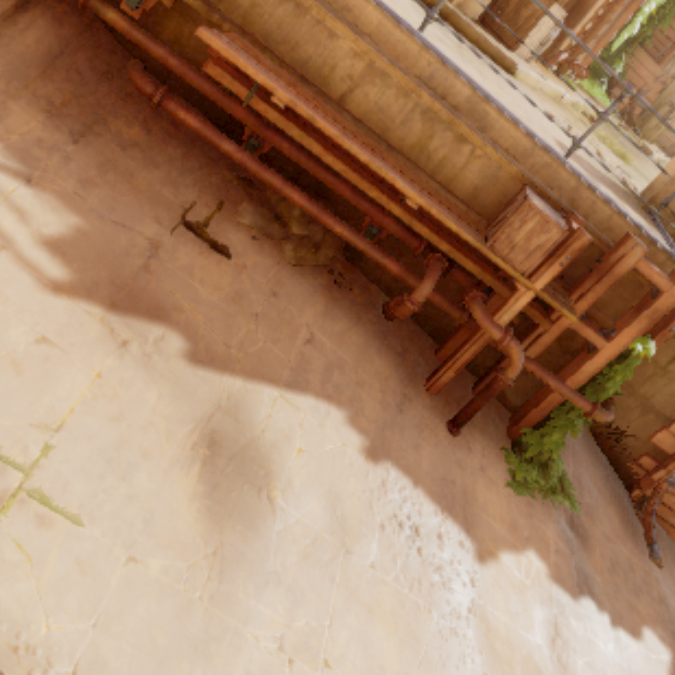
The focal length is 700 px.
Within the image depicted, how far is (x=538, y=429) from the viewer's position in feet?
29.3

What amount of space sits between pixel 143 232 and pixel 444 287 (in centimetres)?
348

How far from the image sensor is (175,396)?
5863mm

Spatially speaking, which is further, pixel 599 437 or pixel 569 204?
pixel 599 437

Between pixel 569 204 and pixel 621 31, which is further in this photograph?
pixel 621 31

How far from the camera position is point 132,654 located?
430 cm

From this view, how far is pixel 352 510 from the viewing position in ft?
21.3

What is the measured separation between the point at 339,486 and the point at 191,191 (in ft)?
10.9

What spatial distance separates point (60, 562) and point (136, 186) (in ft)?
12.5

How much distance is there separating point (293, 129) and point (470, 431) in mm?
4056

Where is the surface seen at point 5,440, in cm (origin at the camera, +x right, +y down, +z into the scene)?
(-207, 66, 465)

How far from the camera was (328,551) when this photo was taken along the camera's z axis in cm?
601

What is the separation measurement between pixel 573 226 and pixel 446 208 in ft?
4.46

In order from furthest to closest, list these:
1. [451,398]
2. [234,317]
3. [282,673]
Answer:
[451,398], [234,317], [282,673]

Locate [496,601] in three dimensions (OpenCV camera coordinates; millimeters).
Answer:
(1712, 2800, 7176)

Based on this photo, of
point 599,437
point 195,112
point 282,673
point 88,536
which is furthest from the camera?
point 599,437

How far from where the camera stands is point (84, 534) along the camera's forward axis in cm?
461

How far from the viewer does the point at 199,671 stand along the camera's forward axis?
4.54 metres

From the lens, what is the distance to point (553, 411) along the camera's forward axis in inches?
340

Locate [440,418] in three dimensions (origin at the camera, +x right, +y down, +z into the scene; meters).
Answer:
(1.26, 0.97, 8.19)

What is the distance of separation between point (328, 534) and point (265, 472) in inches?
30.9

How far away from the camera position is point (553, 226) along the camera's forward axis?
23.0ft
